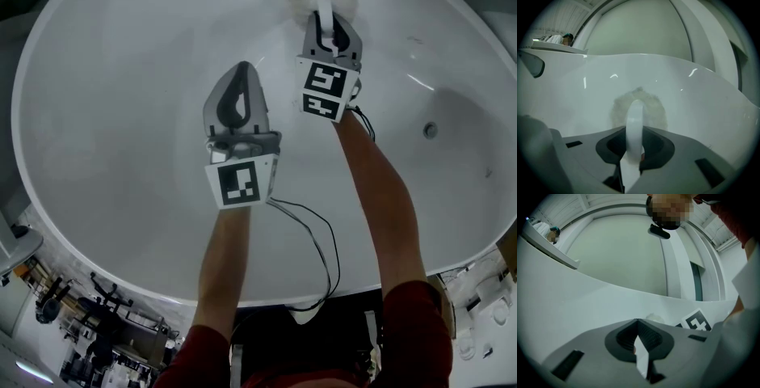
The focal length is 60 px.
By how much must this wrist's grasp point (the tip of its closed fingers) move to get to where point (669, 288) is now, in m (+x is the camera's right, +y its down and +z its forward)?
(0.309, -0.086, 0.447)

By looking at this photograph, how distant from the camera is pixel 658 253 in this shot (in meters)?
0.606

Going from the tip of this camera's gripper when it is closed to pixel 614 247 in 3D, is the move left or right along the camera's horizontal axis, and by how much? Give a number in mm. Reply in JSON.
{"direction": "left", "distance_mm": 287}

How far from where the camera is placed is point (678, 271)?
0.442 metres

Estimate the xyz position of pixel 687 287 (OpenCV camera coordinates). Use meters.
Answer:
(0.419, -0.030, 0.404)

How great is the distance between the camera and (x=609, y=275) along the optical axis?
0.484m

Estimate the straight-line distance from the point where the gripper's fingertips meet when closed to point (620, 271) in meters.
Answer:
0.498

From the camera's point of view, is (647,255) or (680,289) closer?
(680,289)

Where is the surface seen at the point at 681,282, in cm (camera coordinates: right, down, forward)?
(35.9, -7.4, 41.3)

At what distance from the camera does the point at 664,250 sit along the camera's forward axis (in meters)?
0.611

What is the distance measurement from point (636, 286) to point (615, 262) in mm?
322

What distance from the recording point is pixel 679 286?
0.426 m

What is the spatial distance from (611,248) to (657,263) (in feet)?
1.796

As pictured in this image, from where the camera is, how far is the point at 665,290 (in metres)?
0.576

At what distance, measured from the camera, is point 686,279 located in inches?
16.34

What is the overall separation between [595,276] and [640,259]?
49.0 centimetres

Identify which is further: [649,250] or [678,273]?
[649,250]

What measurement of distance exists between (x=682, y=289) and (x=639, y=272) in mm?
412

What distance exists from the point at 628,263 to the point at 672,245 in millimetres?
539

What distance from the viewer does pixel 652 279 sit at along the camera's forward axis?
557 millimetres

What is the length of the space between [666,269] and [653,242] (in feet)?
1.414

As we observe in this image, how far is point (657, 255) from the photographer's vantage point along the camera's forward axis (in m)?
0.600

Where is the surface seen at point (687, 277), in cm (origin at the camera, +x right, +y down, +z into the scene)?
(43.9, -12.8, 42.0)
